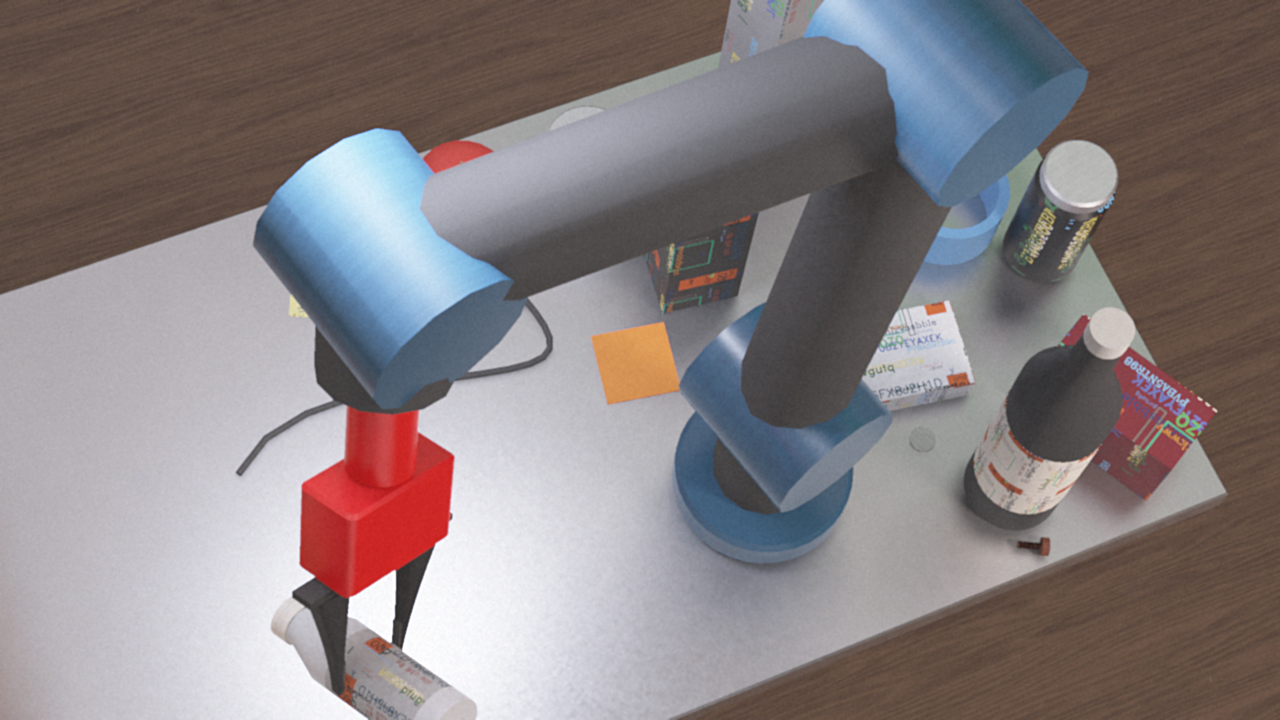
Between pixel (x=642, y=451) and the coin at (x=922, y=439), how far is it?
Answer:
22cm
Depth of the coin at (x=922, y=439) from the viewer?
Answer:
173cm
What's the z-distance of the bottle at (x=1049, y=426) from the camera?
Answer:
153cm
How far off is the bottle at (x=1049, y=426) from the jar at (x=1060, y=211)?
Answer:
22cm
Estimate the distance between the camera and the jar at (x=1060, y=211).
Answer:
168cm
